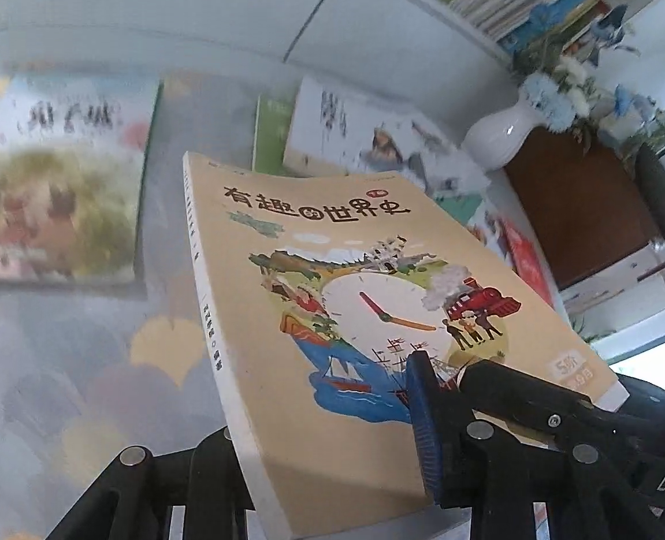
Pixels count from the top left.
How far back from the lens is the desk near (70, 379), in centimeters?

Estimated at 17.0 centimeters.

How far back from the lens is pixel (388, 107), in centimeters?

Estimated at 49.3 centimeters.

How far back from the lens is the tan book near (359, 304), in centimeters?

Estimated at 14.8 centimeters.

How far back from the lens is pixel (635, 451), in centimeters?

Estimated at 8.4 centimeters.

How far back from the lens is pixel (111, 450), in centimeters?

Estimated at 16.5 centimeters.

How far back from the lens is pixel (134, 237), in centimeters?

Estimated at 23.2 centimeters.

